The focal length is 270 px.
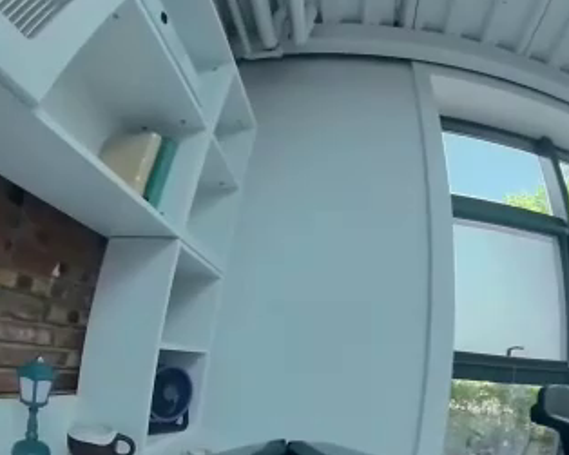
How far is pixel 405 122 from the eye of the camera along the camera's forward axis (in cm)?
136.5

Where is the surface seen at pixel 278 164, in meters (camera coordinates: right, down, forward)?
(-0.028, -0.288, 1.270)

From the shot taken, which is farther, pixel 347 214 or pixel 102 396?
pixel 347 214

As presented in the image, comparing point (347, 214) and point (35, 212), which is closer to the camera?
point (35, 212)

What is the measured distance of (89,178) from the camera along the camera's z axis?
1.408 feet

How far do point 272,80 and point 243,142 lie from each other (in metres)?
0.692

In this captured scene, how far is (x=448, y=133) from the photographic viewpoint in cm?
171.9

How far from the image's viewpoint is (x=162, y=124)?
76.0 centimetres

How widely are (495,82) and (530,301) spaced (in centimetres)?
136.6

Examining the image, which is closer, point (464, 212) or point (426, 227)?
point (426, 227)

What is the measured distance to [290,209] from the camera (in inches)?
44.90

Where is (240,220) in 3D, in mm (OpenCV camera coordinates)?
(-181, -32, 1130)

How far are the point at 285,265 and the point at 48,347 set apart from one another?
2.639 feet

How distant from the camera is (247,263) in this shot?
1.035 meters

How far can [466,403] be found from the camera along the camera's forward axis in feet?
3.264

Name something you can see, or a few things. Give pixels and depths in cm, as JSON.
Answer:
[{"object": "fan", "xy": [174, 396], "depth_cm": 59.7}]

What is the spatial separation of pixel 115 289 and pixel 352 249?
0.809 meters

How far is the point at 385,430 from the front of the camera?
708mm
